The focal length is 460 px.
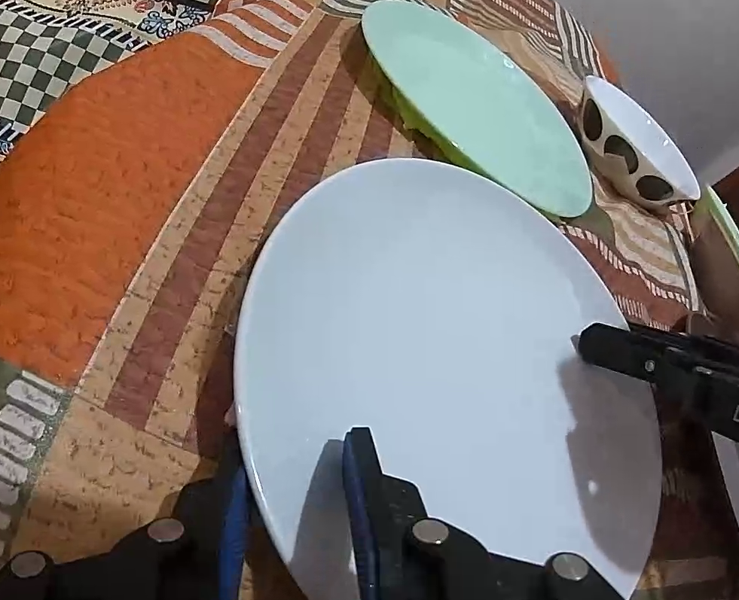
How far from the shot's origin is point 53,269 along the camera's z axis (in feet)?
0.362

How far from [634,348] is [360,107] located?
0.556 feet

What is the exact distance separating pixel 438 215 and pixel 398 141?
0.185 feet

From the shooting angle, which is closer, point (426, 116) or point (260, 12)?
point (426, 116)

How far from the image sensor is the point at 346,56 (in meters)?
0.241

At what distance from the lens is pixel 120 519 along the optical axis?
0.087 metres

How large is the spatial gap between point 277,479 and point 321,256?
6.8cm

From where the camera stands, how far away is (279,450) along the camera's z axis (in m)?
0.106

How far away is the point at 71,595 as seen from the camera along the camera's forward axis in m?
0.054

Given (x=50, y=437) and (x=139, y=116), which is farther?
(x=139, y=116)

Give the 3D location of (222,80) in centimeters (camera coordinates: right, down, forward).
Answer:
(-6.5, -10.4, 19.2)

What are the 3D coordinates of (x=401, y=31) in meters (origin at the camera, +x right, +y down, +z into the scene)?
(0.026, -0.175, 0.267)

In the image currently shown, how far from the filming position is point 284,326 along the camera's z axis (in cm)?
12.5

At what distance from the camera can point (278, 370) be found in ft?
0.387

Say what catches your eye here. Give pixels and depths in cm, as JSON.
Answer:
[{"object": "large white plate", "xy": [423, 352], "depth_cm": 15.4}, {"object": "mint green plate", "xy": [477, 103], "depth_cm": 28.3}]

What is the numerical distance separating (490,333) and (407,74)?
0.164 metres

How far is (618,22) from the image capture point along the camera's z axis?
1.334 m

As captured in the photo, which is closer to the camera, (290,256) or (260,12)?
(290,256)
